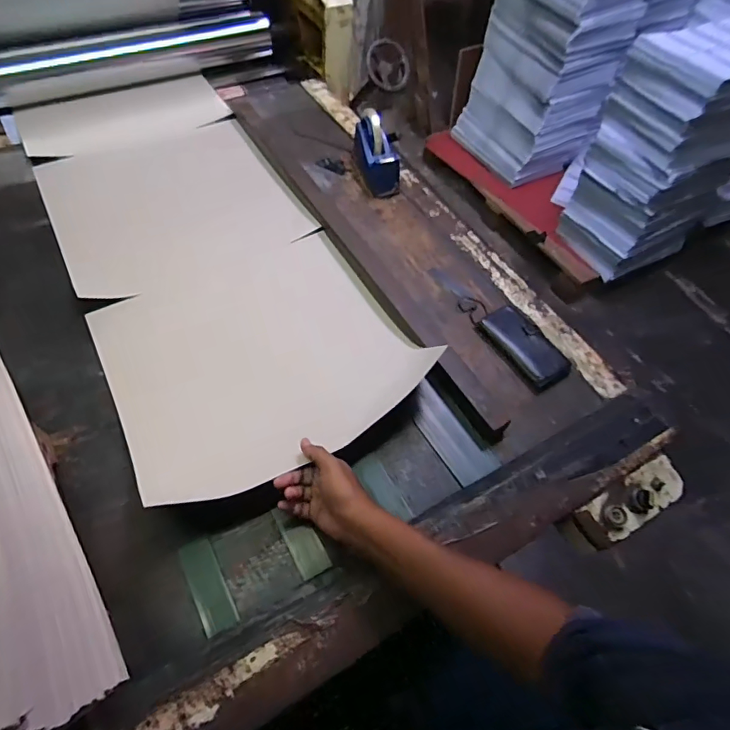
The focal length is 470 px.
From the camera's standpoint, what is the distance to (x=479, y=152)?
235.5 cm

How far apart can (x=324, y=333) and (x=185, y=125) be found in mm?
700

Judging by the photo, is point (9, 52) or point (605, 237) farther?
point (605, 237)

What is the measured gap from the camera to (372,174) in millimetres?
995

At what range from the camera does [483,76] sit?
2.12 m

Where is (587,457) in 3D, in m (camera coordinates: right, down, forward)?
(0.319, 0.132, 0.676)

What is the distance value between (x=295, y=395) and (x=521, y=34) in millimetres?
1910

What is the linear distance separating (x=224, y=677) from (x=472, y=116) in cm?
242.8

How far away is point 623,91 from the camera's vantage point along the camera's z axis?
5.393 feet

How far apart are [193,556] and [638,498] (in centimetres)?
59.3

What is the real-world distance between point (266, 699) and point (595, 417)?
0.57 metres

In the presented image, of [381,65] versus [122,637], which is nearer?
[122,637]

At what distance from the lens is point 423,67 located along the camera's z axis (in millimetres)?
2213

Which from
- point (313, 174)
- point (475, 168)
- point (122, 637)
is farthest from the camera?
point (475, 168)

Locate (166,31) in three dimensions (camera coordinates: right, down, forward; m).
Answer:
(-0.509, -0.856, 1.213)

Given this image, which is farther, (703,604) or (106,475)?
(703,604)

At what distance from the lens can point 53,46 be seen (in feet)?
3.69

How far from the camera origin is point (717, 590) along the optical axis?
132.2 cm

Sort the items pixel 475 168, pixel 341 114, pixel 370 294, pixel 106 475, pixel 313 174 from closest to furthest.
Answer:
pixel 106 475 → pixel 370 294 → pixel 313 174 → pixel 341 114 → pixel 475 168

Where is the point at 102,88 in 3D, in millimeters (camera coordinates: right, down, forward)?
(-658, -692, 1183)

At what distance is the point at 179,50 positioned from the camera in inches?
47.76

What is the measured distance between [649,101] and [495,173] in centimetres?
84.2

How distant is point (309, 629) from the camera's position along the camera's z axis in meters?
0.54
